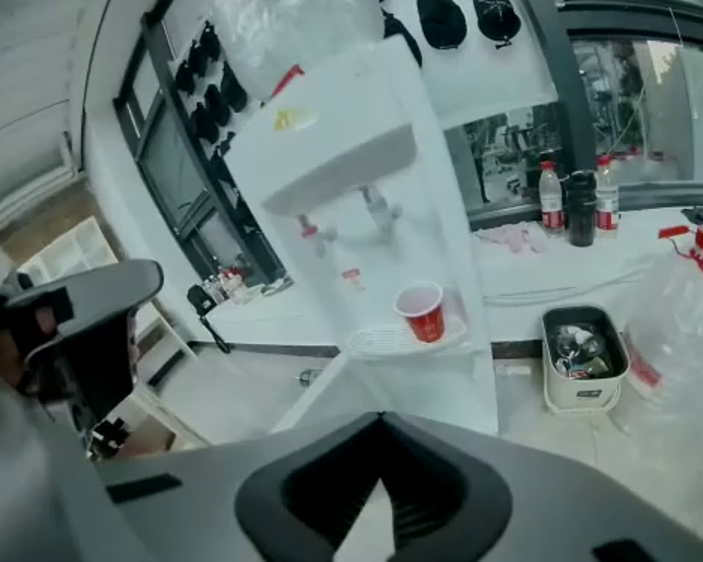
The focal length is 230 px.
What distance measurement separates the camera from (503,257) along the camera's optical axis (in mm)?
565

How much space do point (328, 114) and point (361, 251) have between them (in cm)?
19.4

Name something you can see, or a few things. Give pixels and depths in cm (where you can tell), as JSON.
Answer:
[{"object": "red cup", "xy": [422, 313], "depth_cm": 29.2}, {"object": "white water dispenser", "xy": [358, 181]}]

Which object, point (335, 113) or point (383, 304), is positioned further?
point (383, 304)

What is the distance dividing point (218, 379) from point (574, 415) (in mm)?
2062

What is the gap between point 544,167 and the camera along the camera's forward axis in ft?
1.543

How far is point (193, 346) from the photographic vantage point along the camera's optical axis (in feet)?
8.031

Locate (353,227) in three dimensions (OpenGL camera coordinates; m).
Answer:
(0.002, 0.080, -0.340)

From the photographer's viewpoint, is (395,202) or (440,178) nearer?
(440,178)

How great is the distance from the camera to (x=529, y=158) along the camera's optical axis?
626 millimetres

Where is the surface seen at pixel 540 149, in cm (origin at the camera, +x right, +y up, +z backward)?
(64.3, 49.3, -58.7)

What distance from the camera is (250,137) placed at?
0.284m

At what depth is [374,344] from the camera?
0.392m

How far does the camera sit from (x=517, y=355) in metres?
0.620

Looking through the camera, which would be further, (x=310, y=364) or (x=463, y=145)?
(x=310, y=364)

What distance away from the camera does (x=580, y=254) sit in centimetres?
42.1

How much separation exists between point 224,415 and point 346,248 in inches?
54.93

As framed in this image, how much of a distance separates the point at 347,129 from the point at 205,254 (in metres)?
2.138
